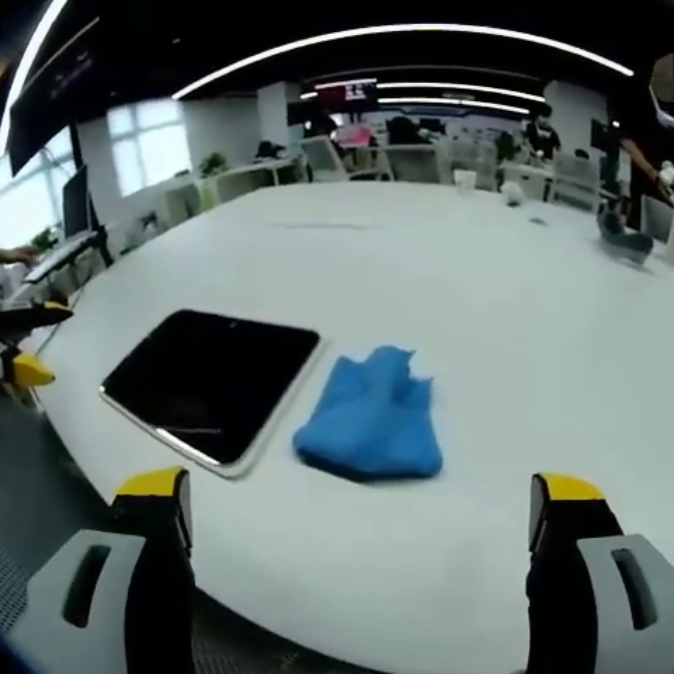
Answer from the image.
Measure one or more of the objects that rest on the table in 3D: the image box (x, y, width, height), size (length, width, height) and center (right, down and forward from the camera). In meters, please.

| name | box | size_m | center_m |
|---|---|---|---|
| blue cloth | [293, 345, 149, 135] | [0.097, 0.093, 0.024] | [0.023, 0.052, 0.203] |

